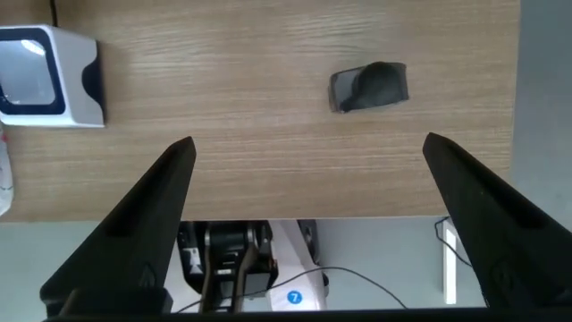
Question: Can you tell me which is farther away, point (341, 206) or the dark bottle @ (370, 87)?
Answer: Point (341, 206) is more distant.

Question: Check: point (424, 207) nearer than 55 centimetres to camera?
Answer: Yep

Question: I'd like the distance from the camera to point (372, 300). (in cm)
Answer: The camera is 114.1 centimetres from point (372, 300).

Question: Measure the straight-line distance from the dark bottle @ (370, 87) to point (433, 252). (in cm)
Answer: Best guess: 108.1 centimetres.

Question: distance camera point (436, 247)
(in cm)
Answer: Approximately 108.4 centimetres.

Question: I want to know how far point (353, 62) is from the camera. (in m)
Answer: Its depth is about 0.334 metres.

